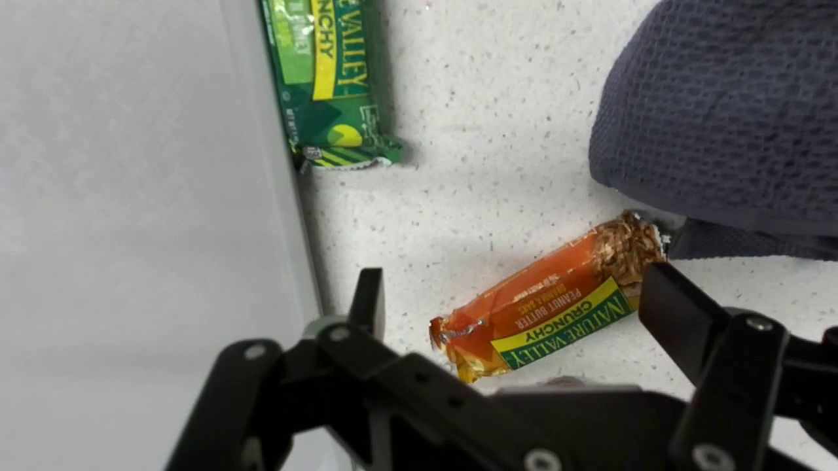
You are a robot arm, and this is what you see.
1. If the orange granola bar at pixel (x=544, y=297) and the green granola bar at pixel (x=334, y=84) were both pushed rightward across the camera's view, which of the green granola bar at pixel (x=334, y=84) or the orange granola bar at pixel (x=544, y=297) would be in the lead?
The orange granola bar
2. Which direction should the orange granola bar at pixel (x=544, y=297) be nudged, right or left, to bring it sideways toward the green granola bar at pixel (x=334, y=84) in the picture?
Left
3. If objects were handed over in order from the top of the image to the bottom, which of the green granola bar at pixel (x=334, y=84) or the orange granola bar at pixel (x=544, y=297) would be handed over first?
The green granola bar
4. In photo terms, if a rope tied to the slate-grey cloth at pixel (x=720, y=124) is pulled rightwards, does the slate-grey cloth at pixel (x=720, y=124) move toward the centre or away from the centre?
Away from the centre
